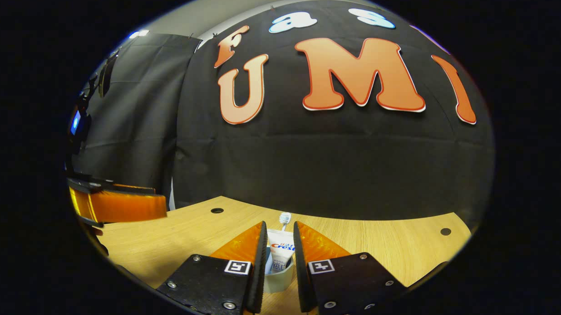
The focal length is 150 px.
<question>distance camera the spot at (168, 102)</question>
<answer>Approximately 64.3cm</answer>
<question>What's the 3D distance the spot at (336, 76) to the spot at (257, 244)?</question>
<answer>Approximately 46.5cm</answer>
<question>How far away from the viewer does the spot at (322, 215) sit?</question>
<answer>Approximately 44.7cm</answer>
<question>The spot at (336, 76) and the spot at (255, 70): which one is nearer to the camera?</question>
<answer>The spot at (336, 76)</answer>
